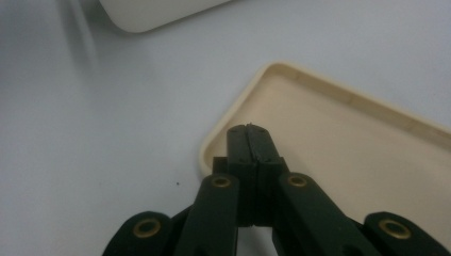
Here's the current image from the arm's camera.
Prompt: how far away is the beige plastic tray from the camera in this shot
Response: Around 4.5 inches.

